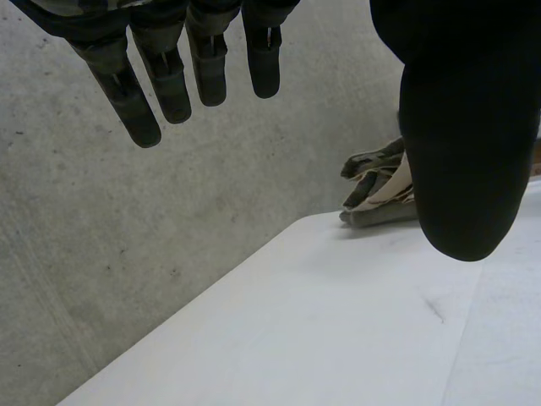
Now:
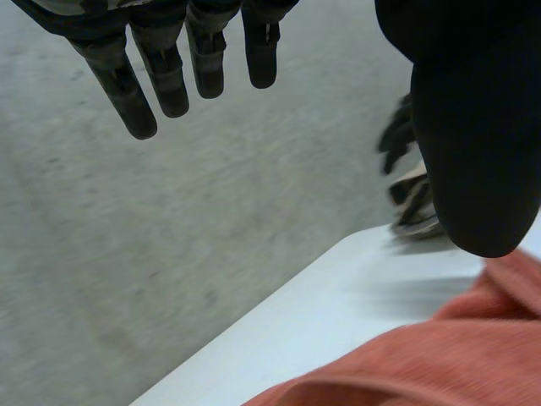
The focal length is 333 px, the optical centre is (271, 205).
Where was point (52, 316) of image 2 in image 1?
[21, 291]
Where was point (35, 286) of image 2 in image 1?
[2, 261]
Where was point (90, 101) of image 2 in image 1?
[56, 72]
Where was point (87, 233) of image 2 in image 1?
[56, 210]
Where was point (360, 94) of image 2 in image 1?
[318, 85]
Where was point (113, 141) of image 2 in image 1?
[82, 117]
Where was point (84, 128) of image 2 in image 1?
[51, 102]
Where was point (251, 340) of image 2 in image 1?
[217, 312]
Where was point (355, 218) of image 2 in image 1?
[307, 203]
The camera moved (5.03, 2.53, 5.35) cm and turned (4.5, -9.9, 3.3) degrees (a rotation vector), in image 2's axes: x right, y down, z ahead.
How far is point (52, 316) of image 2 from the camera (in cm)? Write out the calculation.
Same point in image 1: (21, 291)
Lens distortion: small
With the camera's turn undone = (21, 291) rotated by (-4.5, 9.9, -3.3) degrees = (102, 321)
Shift in x = 102 - 52 = 50 px
Pixels from centre = 102 - 271 = -169 px
Depth = (focal length * move right - pixels from centre * move ahead) / shift = (333 * 5.03 - (-169) * 5.35) / 50 = (1674.99 - (-904.15)) / 50 = 2579.14 / 50 = 51.6 cm
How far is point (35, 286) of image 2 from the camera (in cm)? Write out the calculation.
Same point in image 1: (2, 261)
Lens distortion: small
With the camera's turn undone = (2, 261) rotated by (-4.5, 9.9, -3.3) degrees = (87, 293)
Shift in x = 87 - 35 = 52 px
Pixels from centre = 87 - 271 = -184 px
Depth = (focal length * move right - pixels from centre * move ahead) / shift = (333 * 5.03 - (-184) * 5.35) / 52 = (1674.99 - (-984.4)) / 52 = 2659.39 / 52 = 51.1 cm
